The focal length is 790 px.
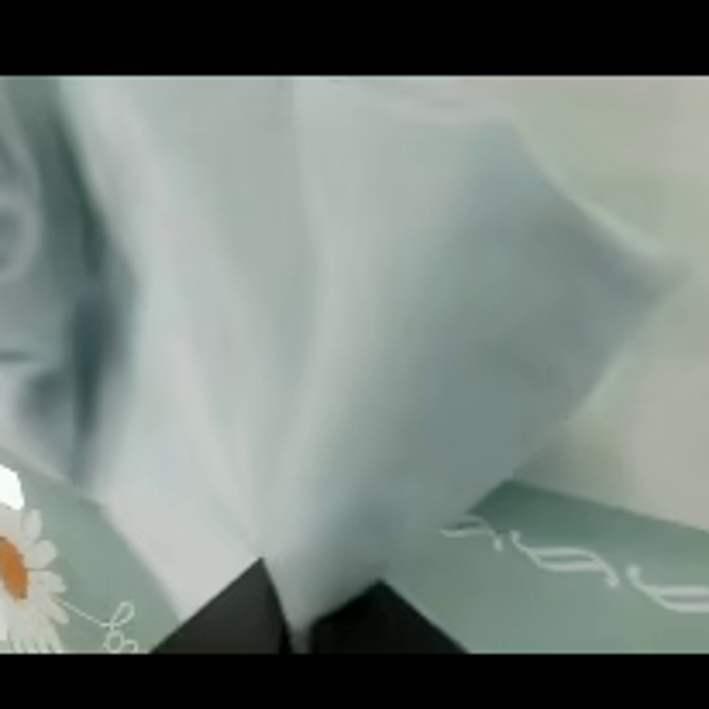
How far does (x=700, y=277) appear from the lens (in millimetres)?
189

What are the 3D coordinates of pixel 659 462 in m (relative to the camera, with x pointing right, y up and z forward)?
(0.077, -0.028, 0.205)

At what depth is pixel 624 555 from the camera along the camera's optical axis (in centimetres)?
21.7

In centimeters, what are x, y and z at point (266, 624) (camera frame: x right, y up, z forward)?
(-1.6, -4.9, 14.0)

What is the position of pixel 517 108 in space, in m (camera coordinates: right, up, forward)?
(0.042, 0.063, 0.211)

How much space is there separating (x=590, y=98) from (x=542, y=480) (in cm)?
10.1

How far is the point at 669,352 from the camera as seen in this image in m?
0.199

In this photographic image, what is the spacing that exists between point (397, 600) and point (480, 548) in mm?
96

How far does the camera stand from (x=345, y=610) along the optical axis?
149 mm

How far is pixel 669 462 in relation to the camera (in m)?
0.204

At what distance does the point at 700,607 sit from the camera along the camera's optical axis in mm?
206

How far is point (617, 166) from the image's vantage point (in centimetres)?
19.6

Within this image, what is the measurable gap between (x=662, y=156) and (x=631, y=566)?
0.105 metres

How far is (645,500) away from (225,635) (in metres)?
0.125

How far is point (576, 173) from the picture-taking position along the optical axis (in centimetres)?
20.5

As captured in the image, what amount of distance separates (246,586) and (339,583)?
1.9 cm

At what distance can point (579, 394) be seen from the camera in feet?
0.716

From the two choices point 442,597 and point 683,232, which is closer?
point 683,232

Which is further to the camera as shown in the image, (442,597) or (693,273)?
(442,597)

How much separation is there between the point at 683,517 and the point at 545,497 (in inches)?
1.45
